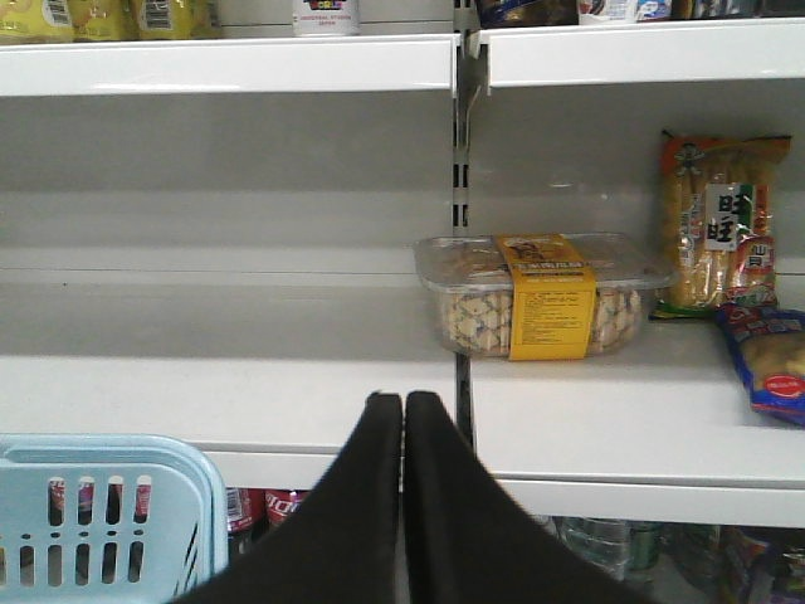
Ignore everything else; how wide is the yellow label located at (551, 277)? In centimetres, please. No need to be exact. 7 centimetres
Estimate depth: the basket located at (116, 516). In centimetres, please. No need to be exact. 39 centimetres
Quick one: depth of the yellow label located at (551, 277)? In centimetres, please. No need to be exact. 56 centimetres
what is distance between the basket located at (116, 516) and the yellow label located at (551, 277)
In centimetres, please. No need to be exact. 39 centimetres
